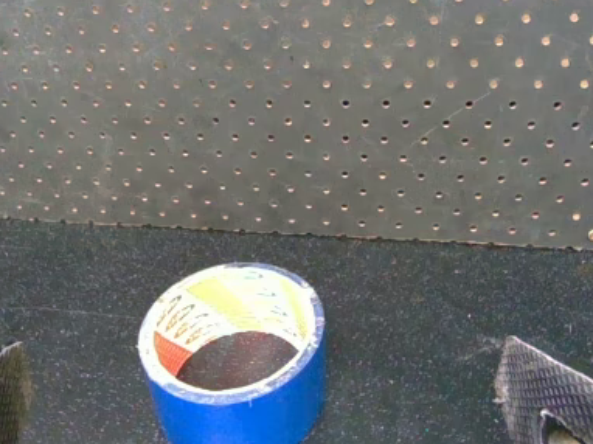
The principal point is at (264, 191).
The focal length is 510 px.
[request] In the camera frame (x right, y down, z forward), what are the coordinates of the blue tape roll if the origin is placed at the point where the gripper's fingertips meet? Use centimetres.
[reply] (-1.2, 7.1, 11.9)
